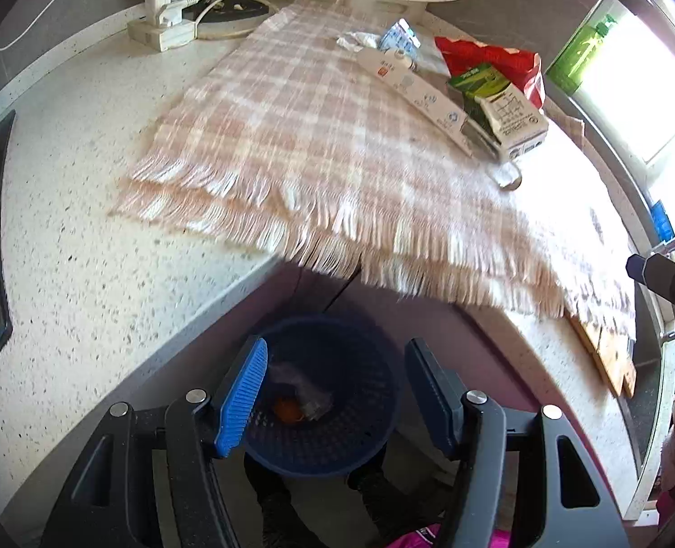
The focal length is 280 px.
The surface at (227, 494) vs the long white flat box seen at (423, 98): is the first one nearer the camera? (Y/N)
N

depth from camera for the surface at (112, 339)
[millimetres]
Estimated at 111 mm.

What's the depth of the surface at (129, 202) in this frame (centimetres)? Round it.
Approximately 14 cm.

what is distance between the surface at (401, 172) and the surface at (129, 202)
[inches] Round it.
I get 7 in.

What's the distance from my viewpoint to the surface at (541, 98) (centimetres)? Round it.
Approximately 22 cm.

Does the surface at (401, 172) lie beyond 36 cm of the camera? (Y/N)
N

